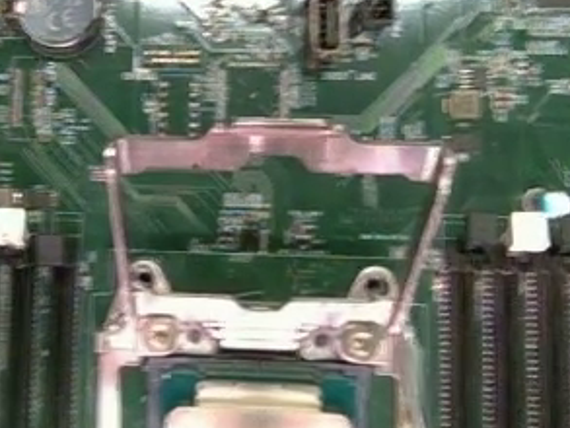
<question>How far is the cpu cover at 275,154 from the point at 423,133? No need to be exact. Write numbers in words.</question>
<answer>Four centimetres</answer>
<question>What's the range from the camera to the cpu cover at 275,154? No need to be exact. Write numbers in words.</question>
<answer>Nineteen centimetres</answer>
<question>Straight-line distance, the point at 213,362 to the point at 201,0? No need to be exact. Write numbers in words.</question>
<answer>Nine centimetres</answer>
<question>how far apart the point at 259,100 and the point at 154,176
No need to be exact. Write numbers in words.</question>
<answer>Three centimetres</answer>
